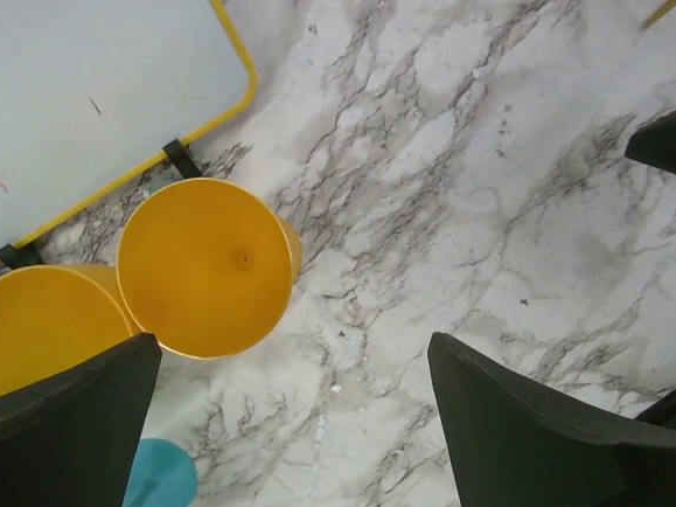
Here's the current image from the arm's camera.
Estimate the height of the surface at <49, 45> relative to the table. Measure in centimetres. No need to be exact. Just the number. 10
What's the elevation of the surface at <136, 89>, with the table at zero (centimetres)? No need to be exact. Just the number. 7
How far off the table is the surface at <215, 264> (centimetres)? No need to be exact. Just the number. 7
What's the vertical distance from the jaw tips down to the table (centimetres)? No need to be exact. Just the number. 23
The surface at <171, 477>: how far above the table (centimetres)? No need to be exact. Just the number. 0
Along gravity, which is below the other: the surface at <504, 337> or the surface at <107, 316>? surface at <504, 337>
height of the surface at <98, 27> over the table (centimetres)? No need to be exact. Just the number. 10
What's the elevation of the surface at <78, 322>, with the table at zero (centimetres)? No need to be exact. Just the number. 10
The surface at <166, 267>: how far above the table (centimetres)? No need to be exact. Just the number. 12
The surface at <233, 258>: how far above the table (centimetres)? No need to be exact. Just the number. 6
